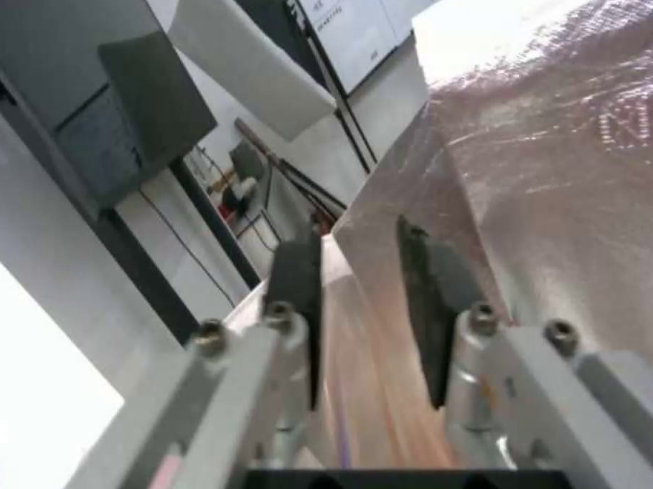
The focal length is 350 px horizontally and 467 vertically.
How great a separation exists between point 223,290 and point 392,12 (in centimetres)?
206.7

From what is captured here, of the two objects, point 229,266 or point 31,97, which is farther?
point 229,266

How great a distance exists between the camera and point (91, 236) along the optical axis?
0.78 m

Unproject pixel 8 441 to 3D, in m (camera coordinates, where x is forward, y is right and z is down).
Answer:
(0.691, -0.623, 0.291)

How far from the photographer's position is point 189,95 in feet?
3.94

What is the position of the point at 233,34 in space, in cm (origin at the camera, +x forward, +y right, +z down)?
(134.5, -35.9, -61.4)

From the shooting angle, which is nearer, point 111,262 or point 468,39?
point 468,39

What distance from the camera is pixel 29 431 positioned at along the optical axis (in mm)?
689

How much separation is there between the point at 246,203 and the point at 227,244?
71.4 cm

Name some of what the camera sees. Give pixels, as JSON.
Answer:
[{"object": "clear clamshell tray", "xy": [359, 358]}]

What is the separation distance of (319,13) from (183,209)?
5.852 feet

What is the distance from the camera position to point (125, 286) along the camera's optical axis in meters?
0.81

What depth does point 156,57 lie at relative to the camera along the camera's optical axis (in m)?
1.10

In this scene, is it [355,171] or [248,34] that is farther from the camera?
[355,171]

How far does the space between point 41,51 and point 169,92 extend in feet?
1.41

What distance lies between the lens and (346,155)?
9.491 feet

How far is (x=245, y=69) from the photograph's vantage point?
4.915 ft

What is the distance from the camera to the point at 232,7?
1.26 m
